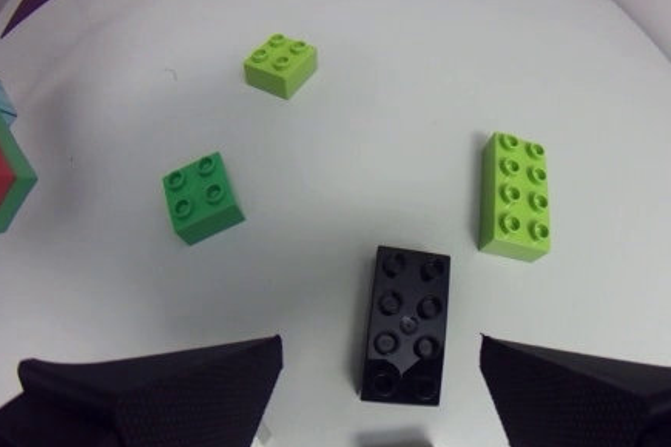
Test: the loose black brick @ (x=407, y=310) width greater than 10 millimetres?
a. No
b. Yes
b
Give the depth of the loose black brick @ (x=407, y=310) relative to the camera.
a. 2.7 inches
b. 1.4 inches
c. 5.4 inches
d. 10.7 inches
c
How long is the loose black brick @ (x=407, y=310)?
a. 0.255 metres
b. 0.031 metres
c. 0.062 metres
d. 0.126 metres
c
